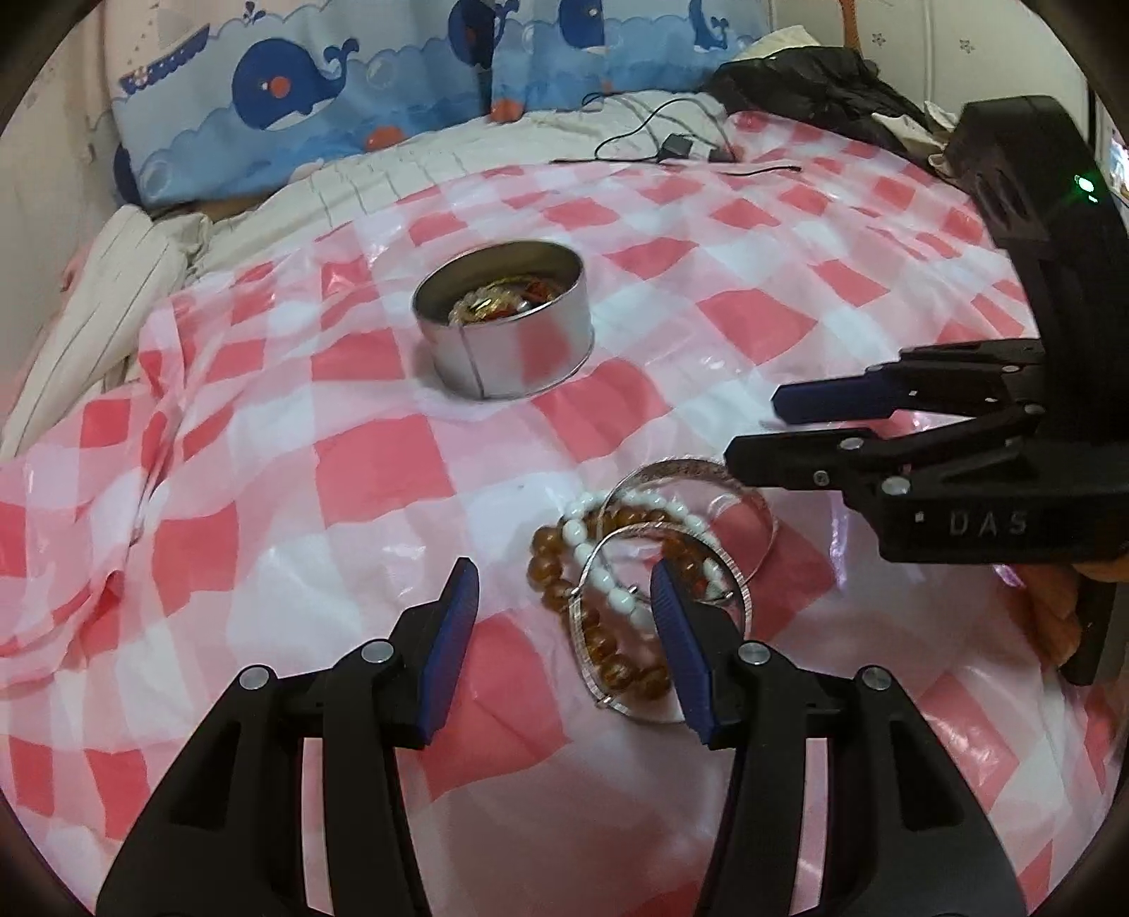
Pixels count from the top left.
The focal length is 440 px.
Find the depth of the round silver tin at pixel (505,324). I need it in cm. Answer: 19.7 cm.
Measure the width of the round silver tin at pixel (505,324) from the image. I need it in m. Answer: 0.088 m.
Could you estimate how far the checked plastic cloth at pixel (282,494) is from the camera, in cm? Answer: 15.8 cm.
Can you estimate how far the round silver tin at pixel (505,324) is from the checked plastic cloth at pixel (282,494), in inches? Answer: 5.0 in.
